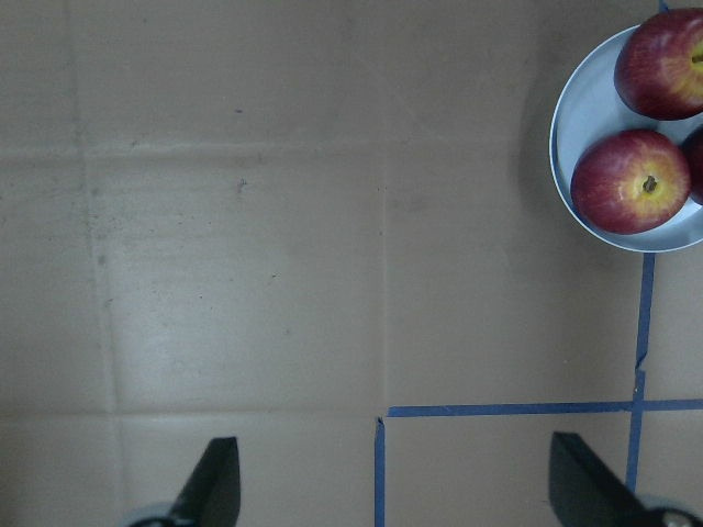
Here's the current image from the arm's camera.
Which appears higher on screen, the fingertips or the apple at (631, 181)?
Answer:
the apple at (631, 181)
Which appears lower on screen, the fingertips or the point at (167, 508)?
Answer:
the point at (167, 508)
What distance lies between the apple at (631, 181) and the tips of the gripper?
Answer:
30.1 centimetres
